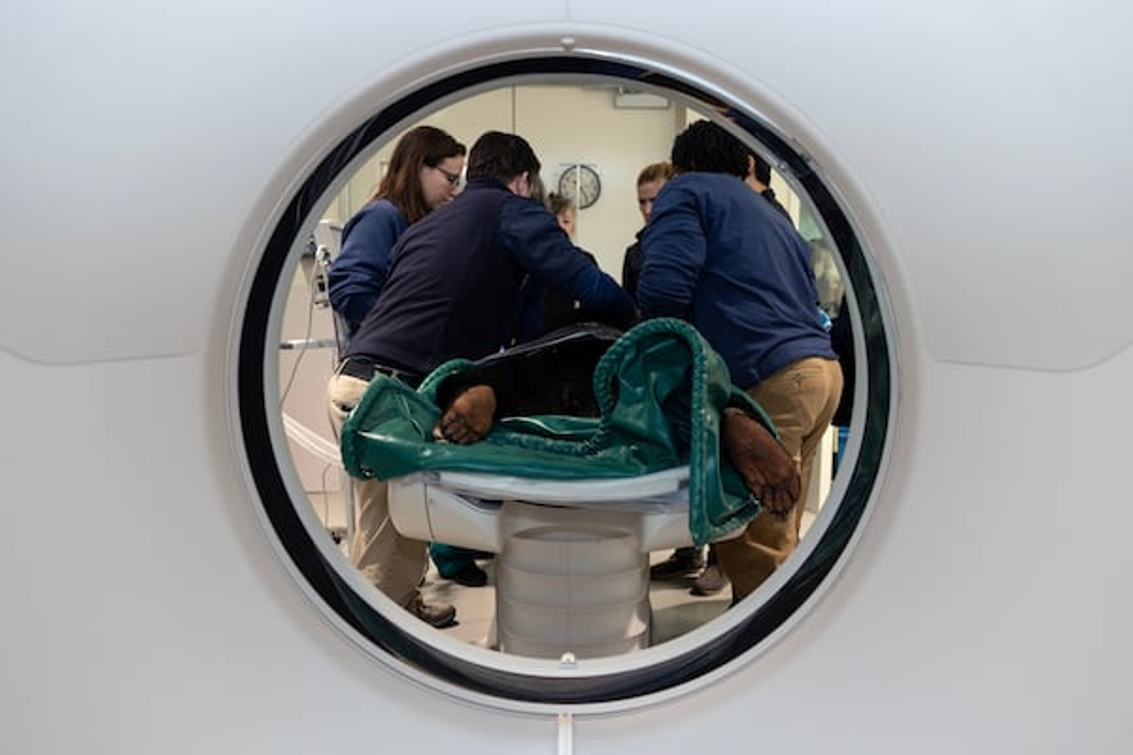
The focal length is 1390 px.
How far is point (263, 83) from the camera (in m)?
2.256
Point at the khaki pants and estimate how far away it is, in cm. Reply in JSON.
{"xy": [801, 438], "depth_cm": 390.6}
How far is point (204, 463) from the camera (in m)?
2.352
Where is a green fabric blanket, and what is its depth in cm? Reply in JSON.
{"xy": [610, 444], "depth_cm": 312.4}
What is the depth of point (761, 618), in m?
2.614
